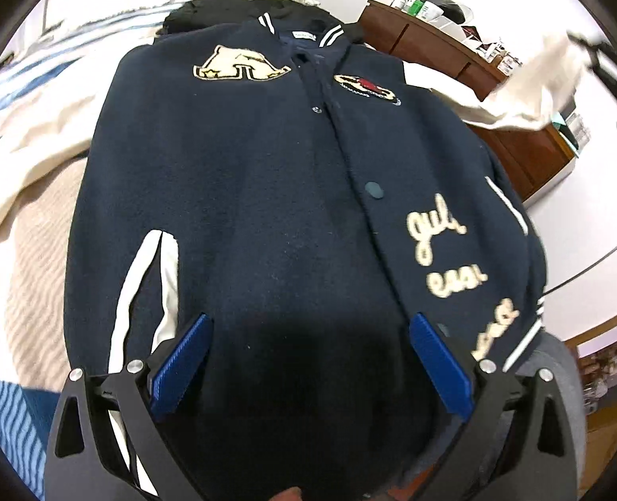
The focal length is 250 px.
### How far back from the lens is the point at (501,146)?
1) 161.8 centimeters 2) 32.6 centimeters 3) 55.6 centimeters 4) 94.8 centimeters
3

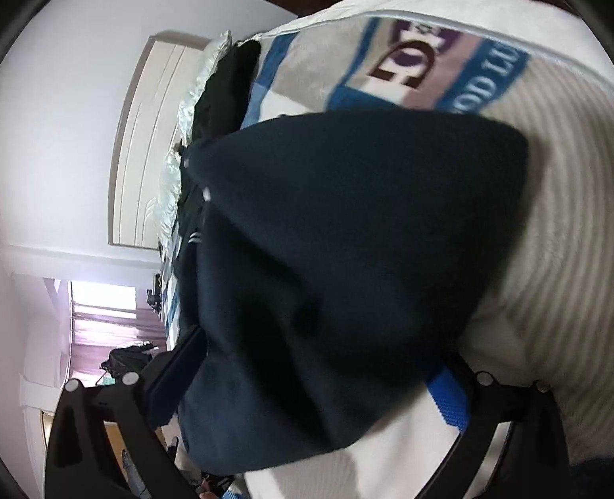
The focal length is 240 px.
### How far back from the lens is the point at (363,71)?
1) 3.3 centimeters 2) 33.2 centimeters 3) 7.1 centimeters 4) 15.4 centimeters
4

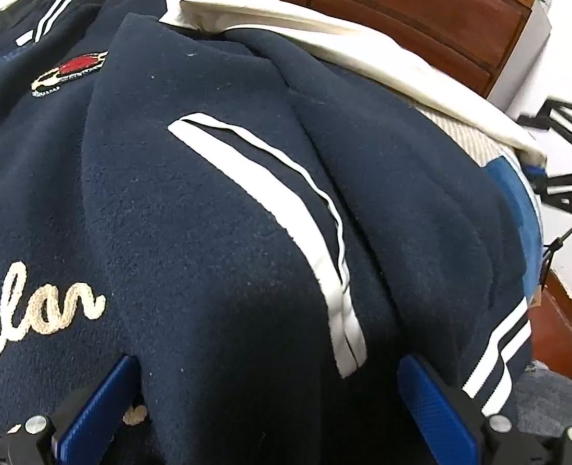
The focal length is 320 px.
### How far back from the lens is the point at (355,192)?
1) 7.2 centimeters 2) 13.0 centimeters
2

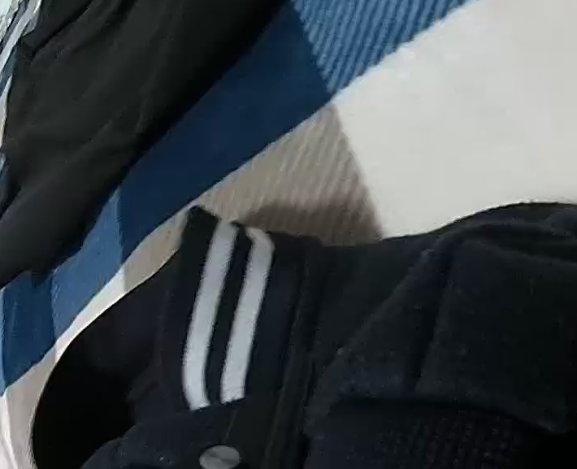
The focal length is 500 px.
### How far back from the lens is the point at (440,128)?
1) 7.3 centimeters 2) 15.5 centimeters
2

